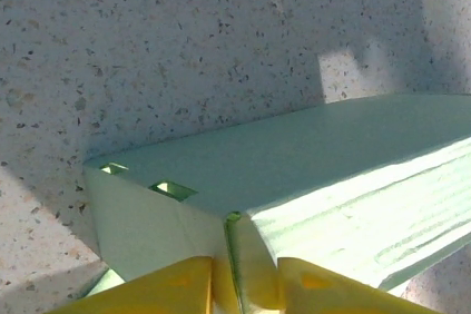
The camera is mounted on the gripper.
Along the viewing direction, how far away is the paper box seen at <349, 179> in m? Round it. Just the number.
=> 0.11
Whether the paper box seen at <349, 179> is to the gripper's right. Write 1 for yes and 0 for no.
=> 1
